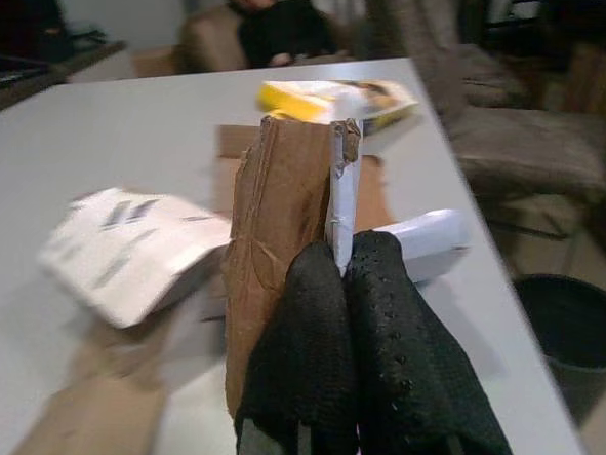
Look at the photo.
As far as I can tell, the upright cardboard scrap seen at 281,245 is 11 centimeters from the camera.
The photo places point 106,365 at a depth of 24 centimeters.
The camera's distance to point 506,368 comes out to 21 centimeters.
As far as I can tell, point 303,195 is 11 centimeters from the camera.
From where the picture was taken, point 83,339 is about 26 centimeters away.
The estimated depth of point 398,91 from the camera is 47 centimeters.
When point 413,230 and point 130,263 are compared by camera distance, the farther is point 130,263.
